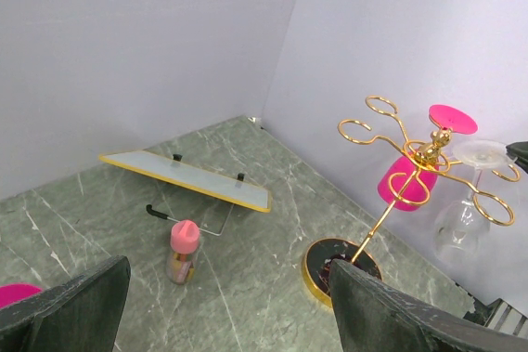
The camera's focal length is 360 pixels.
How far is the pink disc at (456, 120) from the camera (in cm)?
52.6
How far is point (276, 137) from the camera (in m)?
1.006
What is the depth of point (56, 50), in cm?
54.8
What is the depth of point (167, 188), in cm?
76.0
